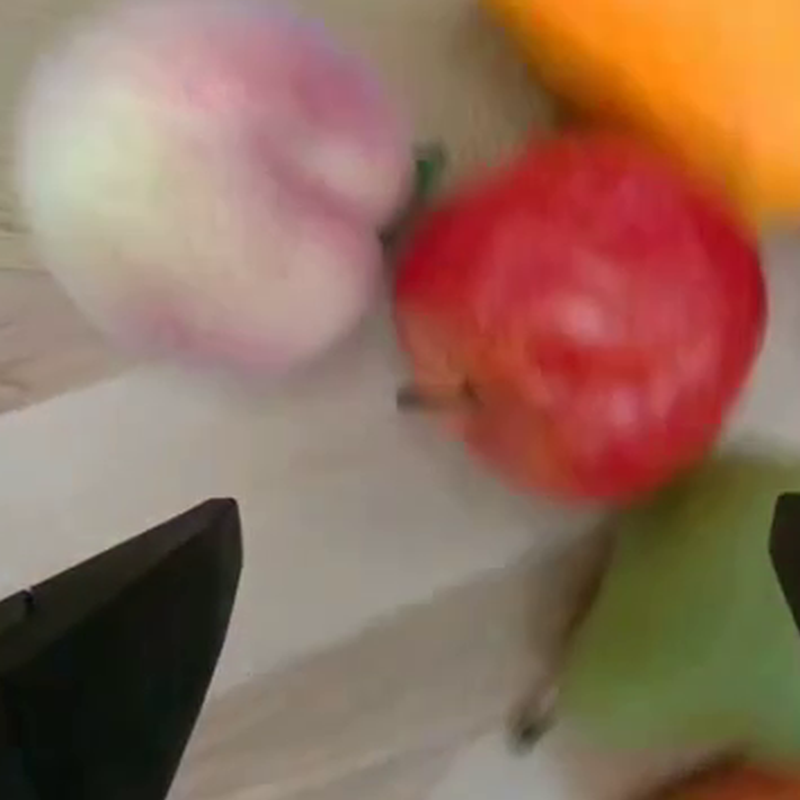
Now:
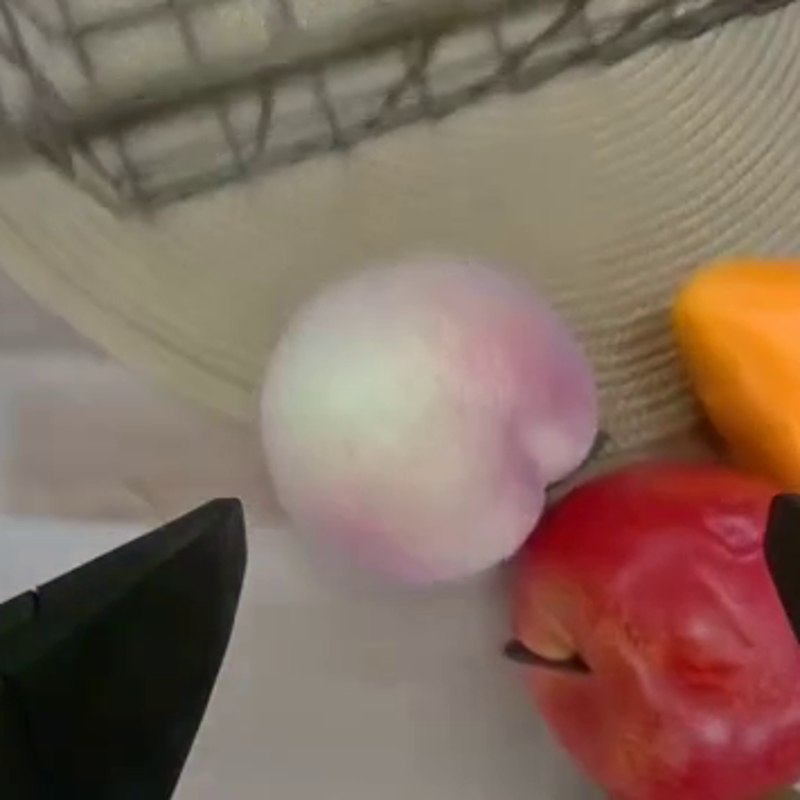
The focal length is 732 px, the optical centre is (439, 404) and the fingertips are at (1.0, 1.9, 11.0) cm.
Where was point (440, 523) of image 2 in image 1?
[253, 292]
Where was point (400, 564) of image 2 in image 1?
[240, 353]
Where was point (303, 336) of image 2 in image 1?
[27, 138]
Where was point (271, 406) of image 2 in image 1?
[34, 228]
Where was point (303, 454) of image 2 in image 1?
[77, 262]
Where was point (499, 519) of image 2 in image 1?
[312, 265]
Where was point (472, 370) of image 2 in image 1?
[201, 106]
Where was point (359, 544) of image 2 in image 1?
[188, 344]
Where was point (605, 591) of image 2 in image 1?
[470, 311]
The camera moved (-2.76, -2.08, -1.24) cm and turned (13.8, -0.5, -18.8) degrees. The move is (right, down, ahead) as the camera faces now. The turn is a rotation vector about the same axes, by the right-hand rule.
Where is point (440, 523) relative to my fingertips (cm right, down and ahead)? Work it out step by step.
Same point in image 1: (253, 292)
Lens distortion: small
Without the rotation = (253, 292) rotated by (-13.8, 0.5, 18.8) degrees = (279, 414)
Shift in x = 279 - 440 = -161 px
Pixels from centre = 279 - 439 = -160 px
Depth = (focal length * move right - pixels from centre * move ahead) / shift = (732 * (-2.76) - (-160) * (-1.24)) / (-161) = (-2020.32 - 198.4) / (-161) = -2218.72 / (-161) = 13.8 cm
Right of the camera = (x - centre x) * depth / focal length = (440 - 439) * 13.8 / 732 = 0.0 cm
Down from the camera = (y - centre y) * depth / focal length = (523 - 404) * 13.8 / 732 = 2.2 cm
Offset = (right, down, depth) - fingertips = (0.0, 2.2, 13.8) - (1.0, 1.9, 11.0) = (-1.0, 0.3, 2.8) cm
Between the fingers? no
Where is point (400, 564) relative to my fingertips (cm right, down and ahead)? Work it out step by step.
Same point in image 1: (240, 353)
Lens distortion: small
Without the rotation = (240, 353) rotated by (-13.8, 0.5, 18.8) degrees = (245, 466)
Shift in x = 245 - 400 = -155 px
Pixels from centre = 245 - 439 = -194 px
Depth = (focal length * move right - pixels from centre * move ahead) / shift = (732 * (-2.76) - (-194) * (-1.24)) / (-155) = (-2020.32 - 240.56) / (-155) = -2260.88 / (-155) = 14.6 cm
Right of the camera = (x - centre x) * depth / focal length = (400 - 439) * 14.6 / 732 = -0.8 cm
Down from the camera = (y - centre y) * depth / focal length = (564 - 404) * 14.6 / 732 = 3.2 cm
Offset = (right, down, depth) - fingertips = (-0.8, 3.2, 14.6) - (1.0, 1.9, 11.0) = (-1.8, 1.3, 3.6) cm
Between the fingers? no
